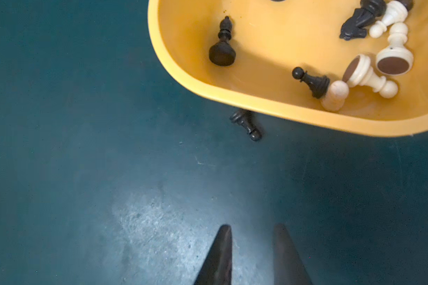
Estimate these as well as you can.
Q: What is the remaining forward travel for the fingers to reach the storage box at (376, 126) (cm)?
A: 2.3
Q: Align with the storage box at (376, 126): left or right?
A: right
